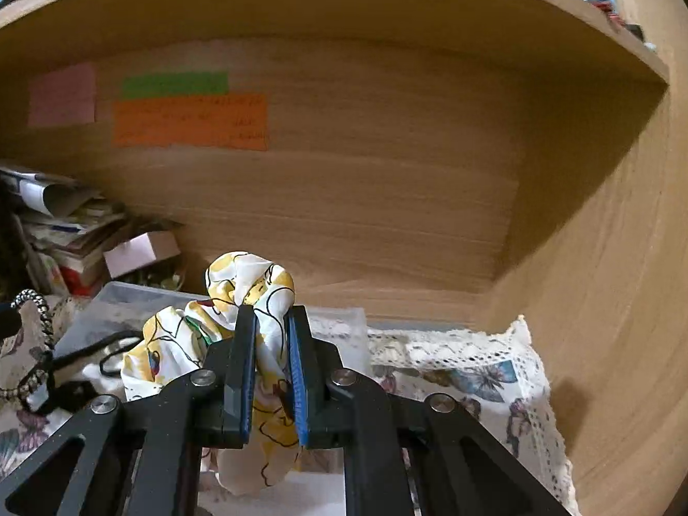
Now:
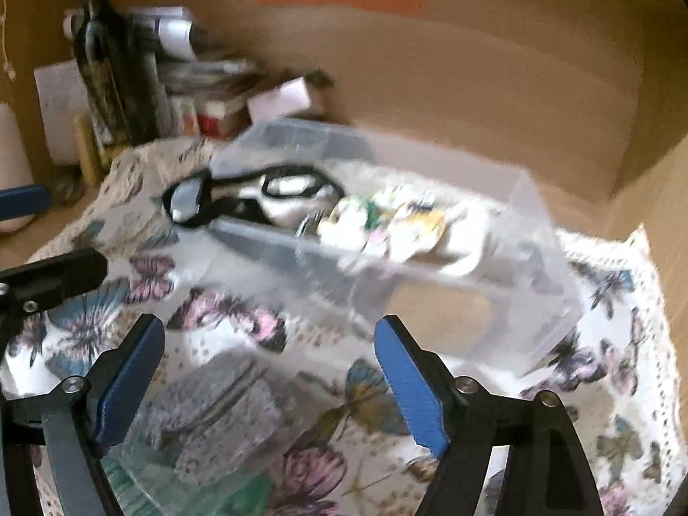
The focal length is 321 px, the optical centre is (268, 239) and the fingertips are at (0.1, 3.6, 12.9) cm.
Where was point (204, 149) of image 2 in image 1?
[68, 305]
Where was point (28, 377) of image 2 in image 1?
out of view
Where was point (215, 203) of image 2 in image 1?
[59, 388]
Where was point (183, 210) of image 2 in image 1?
[35, 398]
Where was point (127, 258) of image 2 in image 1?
[15, 412]
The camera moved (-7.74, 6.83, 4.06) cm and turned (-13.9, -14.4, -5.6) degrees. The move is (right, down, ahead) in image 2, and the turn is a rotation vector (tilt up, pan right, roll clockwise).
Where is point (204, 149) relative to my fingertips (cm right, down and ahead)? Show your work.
In image 1: (68, 305)
Lens distortion: too large to triangulate
Depth by eye ≈ 31.7 cm
Right of the camera ≈ -6.6 cm
Down from the camera ≈ -9.3 cm
From the fingertips = (right, down, depth) - fingertips = (-6.6, -9.3, 31.7) - (0.1, 3.6, 12.9) = (-6.7, -12.9, 18.8) cm
If I closed now, would that point be between the fingertips? no
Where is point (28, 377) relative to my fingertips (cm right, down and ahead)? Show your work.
In image 1: out of view, so can't triangulate
Depth by eye ≈ 15.2 cm
Right of the camera ≈ -15.8 cm
Down from the camera ≈ 9.1 cm
From the fingertips = (right, down, depth) - fingertips = (-15.8, 9.1, 15.2) - (0.1, 3.6, 12.9) = (-15.9, 5.5, 2.3) cm
If I closed now, would that point be between the fingertips? no
